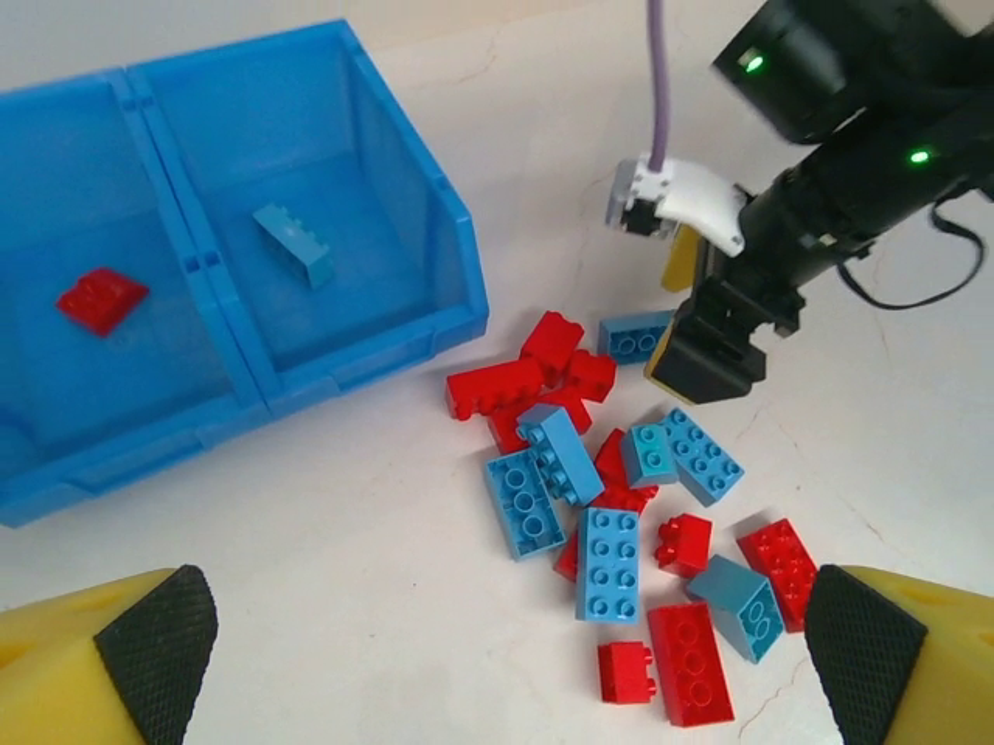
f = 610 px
Suppose the long blue brick near <533, 531> leans over sideways onto the small red lego near <104, 295>. Which side of the long blue brick near <533, 531> should be propped, right or left, camera's view?
left

Suppose someone at the camera is told the long blue brick near <533, 531> is leftward of the small red lego near <104, 295>. Were they told the truth?
no

